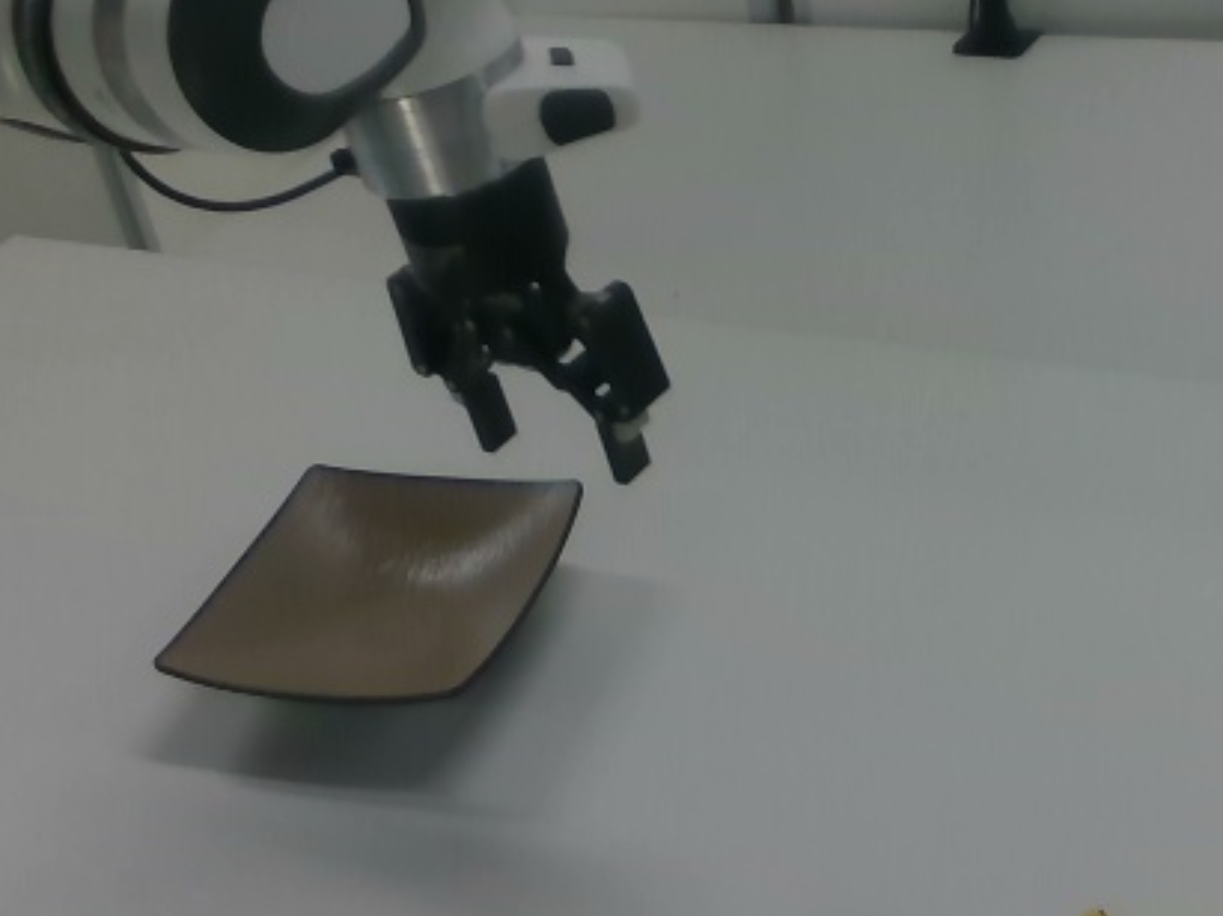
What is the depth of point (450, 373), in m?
0.90
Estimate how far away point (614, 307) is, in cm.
81.8
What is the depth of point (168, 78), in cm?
66.6
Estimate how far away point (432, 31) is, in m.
0.75
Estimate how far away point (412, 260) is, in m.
0.82
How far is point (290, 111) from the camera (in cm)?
68.2
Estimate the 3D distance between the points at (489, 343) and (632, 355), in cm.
8.3
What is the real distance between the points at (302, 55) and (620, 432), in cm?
25.3
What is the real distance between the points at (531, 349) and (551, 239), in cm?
5.4
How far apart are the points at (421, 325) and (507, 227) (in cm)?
11.5
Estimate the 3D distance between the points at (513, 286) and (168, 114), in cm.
18.4
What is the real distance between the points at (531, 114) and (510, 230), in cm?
5.6
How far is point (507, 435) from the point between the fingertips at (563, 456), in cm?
4.3
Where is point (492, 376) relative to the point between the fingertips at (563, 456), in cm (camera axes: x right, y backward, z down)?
-3.8, -1.2, -4.1
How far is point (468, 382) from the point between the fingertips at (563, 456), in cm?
6.1
